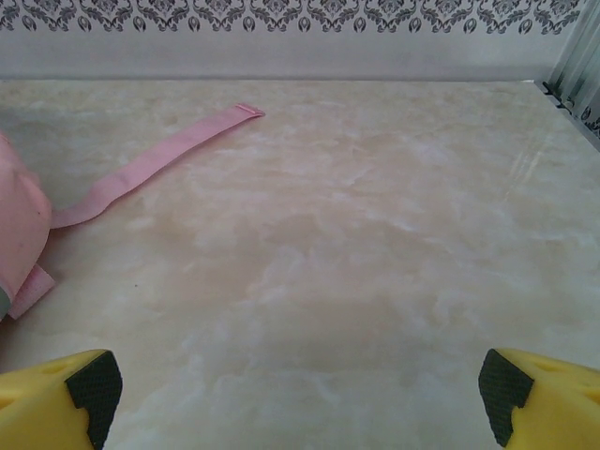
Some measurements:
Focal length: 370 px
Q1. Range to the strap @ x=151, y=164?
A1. 29.1 centimetres.

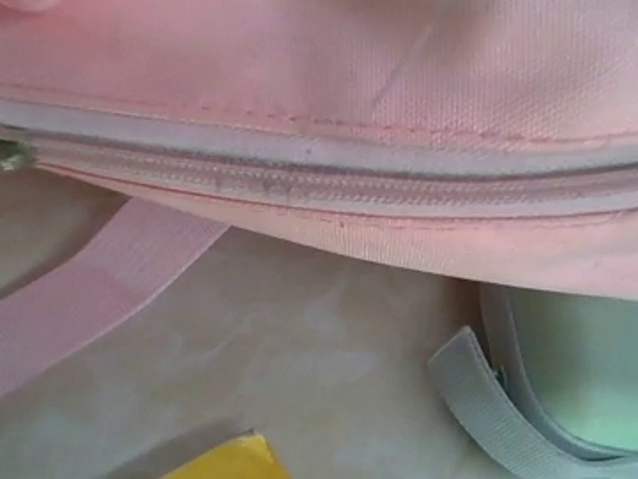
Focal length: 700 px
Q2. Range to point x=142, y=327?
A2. 20.2 centimetres.

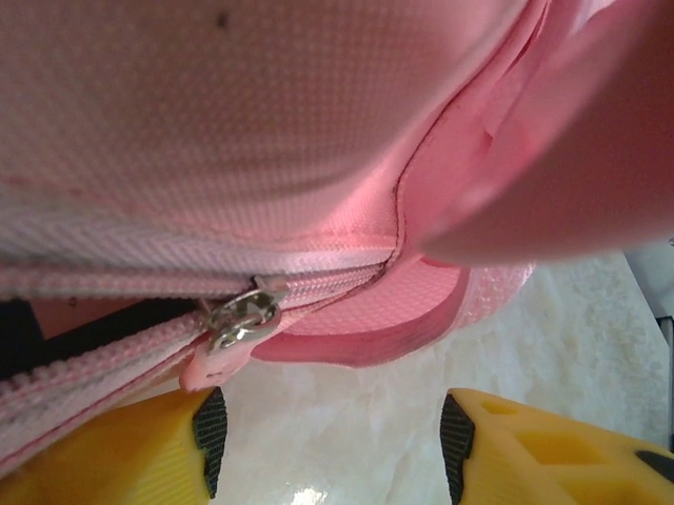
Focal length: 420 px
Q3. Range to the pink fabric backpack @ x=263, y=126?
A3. 5.0 centimetres.

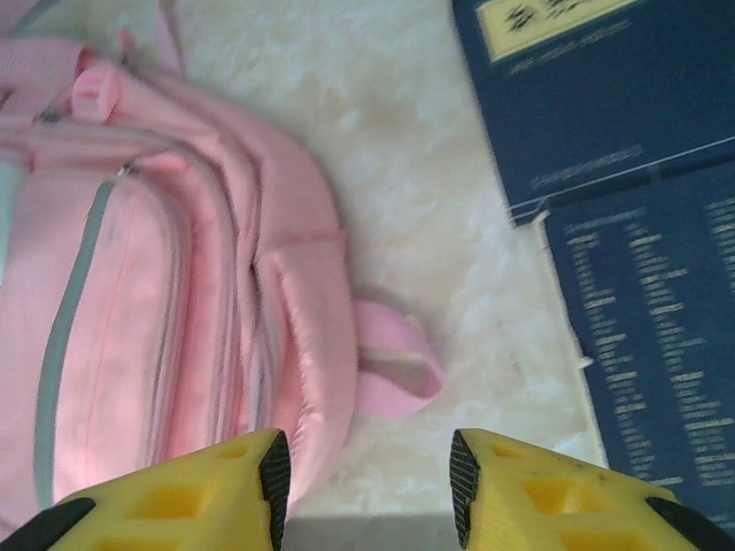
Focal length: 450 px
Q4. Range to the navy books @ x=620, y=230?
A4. 20.6 centimetres.

